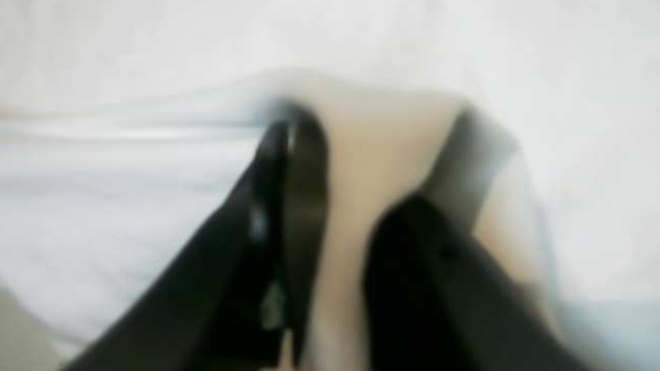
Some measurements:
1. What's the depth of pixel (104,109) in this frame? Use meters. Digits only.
0.204
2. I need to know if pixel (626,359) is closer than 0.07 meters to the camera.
no
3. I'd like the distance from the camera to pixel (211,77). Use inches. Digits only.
7.5
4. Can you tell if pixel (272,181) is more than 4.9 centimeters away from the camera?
yes
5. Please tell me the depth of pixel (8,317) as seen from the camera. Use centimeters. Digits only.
22.3
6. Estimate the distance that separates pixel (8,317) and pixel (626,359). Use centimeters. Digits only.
22.0
